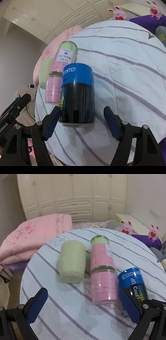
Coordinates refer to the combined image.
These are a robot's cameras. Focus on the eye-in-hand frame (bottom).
Can you estimate how long the cup @ (71, 262) is (metres)? Just the number.
0.122
Let's figure out how wide the cup @ (71, 262) is. Use metres. Just the number.
0.073
ok so the folded pink quilt @ (33, 237) and the shorter pink jar @ (104, 286), which one is further away from the camera in this shot
folded pink quilt
